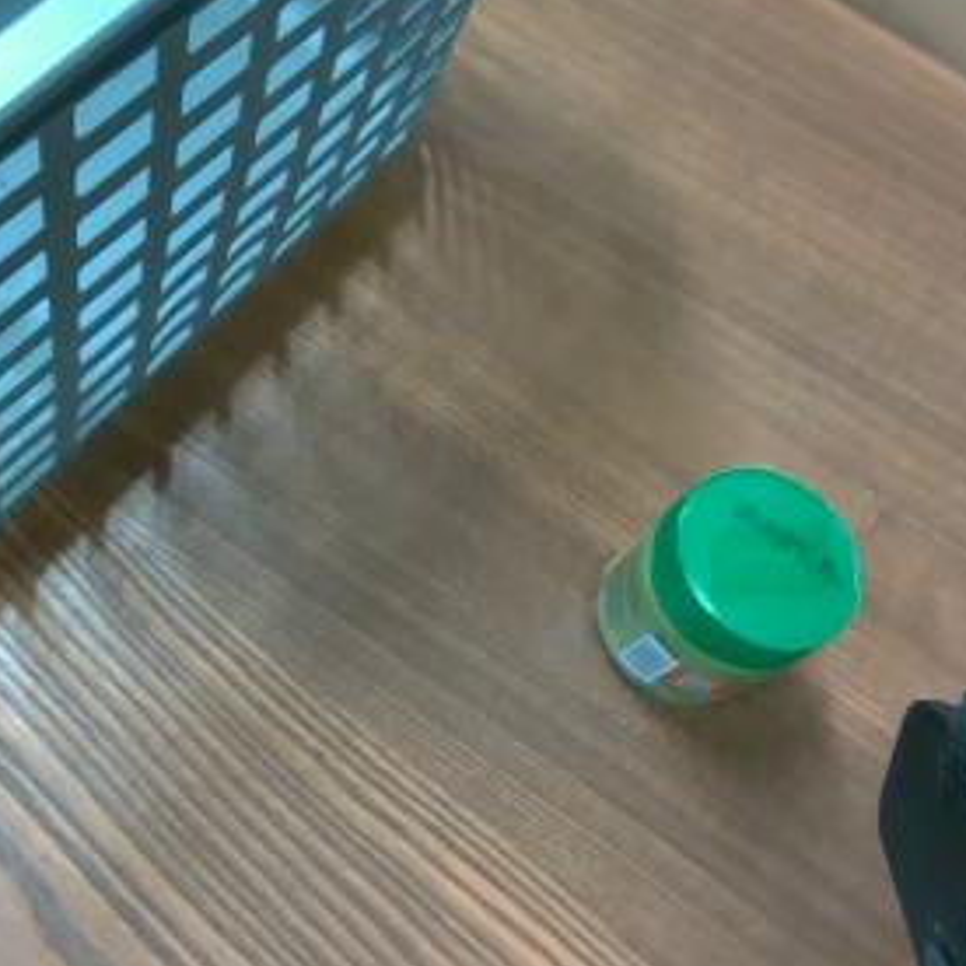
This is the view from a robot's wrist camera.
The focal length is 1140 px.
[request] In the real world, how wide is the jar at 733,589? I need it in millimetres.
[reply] 59 millimeters.
